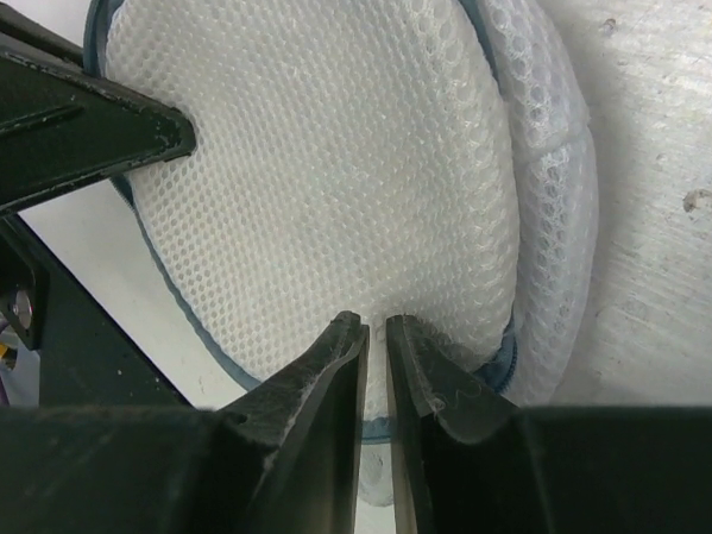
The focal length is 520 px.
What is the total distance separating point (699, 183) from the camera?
10.9cm

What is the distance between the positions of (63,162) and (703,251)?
192 millimetres

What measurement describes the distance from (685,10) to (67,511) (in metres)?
0.137

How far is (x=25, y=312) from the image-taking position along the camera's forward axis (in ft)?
1.299

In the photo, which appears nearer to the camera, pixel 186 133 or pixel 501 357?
pixel 501 357

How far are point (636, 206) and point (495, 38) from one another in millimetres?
52

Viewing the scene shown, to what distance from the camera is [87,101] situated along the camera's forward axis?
0.171 metres

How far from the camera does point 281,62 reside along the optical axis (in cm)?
14.8

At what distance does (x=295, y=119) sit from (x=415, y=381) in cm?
9.2

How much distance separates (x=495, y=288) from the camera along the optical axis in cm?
12.0

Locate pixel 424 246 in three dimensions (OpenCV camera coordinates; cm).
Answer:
(1.8, -0.5, 13.2)

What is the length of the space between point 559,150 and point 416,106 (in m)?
0.034

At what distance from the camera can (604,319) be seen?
0.416ft

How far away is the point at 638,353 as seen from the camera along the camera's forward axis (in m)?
0.122

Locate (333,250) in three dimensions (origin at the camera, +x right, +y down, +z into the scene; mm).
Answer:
(-7, -5, 158)

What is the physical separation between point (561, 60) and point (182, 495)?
10.8 cm

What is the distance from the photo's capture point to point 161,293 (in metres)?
0.277

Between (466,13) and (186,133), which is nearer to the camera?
(466,13)

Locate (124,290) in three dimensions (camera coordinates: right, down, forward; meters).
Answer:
(-0.134, 0.014, 0.306)

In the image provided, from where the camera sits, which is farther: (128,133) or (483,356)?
(128,133)

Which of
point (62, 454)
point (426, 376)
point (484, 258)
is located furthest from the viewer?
point (484, 258)

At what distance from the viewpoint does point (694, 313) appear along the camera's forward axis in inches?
4.45

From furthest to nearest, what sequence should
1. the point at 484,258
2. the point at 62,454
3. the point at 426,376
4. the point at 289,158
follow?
the point at 289,158 → the point at 484,258 → the point at 426,376 → the point at 62,454
